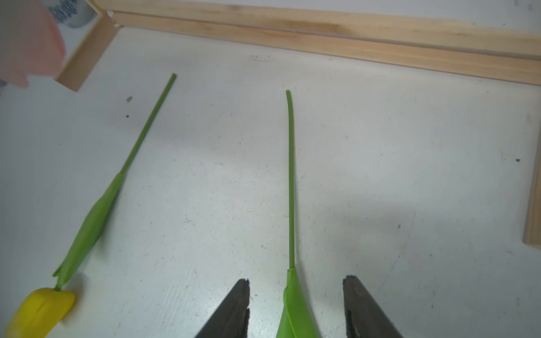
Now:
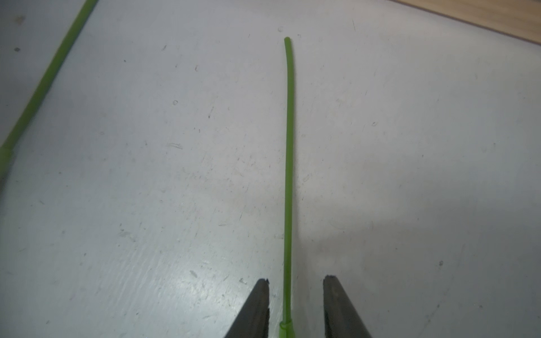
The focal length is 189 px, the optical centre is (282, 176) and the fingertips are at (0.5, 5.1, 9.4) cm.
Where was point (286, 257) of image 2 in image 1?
[291, 229]
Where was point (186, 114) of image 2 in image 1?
[225, 143]
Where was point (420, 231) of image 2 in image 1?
[383, 205]
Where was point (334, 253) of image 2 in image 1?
[323, 223]
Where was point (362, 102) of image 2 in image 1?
[338, 124]
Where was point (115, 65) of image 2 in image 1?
[183, 117]
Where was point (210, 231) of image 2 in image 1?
[242, 215]
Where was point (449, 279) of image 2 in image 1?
[406, 237]
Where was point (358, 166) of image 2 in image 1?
[337, 165]
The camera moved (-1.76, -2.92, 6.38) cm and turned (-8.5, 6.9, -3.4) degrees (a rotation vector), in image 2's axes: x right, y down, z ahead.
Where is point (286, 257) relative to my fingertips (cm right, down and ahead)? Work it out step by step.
In image 1: (291, 229)
Lens distortion: small
Without the rotation = (291, 229) rotated by (8.5, -6.9, 3.4) degrees = (266, 200)
Parallax in y = 200 − 257 = -57 px
Pixels from centre = 200 − 176 = 24 px
Depth = (focal length × move down − pixels from centre × move ahead) / parallax = (189 × (-2.92) − 24 × 6.38) / (-57) = (-551.88 − 153.12) / (-57) = -705 / (-57) = 12.4 cm
Right of the camera ≈ 0.2 cm
Down from the camera ≈ 5.0 cm
From the fingertips = (right, down, depth) − fingertips = (0.2, 5.0, 12.4) − (0.5, 5.1, 9.4) = (-0.3, -0.1, 3.0) cm
Would the fingertips close on that exact spot? no
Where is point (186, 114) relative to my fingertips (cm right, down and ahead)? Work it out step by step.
In image 1: (225, 143)
Lens distortion: small
Without the rotation = (225, 143) rotated by (8.5, -6.9, 3.4) degrees = (199, 106)
Parallax in x = 199 − 186 = 13 px
Pixels from centre = 199 − 282 = -83 px
Depth = (focal length × move right − pixels from centre × move ahead) / parallax = (189 × (-1.76) − (-83) × 6.38) / 13 = (-332.64 − (-529.54)) / 13 = 196.9 / 13 = 15.1 cm
Right of the camera ≈ -7.7 cm
Down from the camera ≈ -4.6 cm
From the fingertips = (right, down, depth) − fingertips = (-7.7, -4.6, 15.1) − (0.5, 5.1, 9.4) = (-8.2, -9.7, 5.7) cm
Would the fingertips close on that exact spot? no
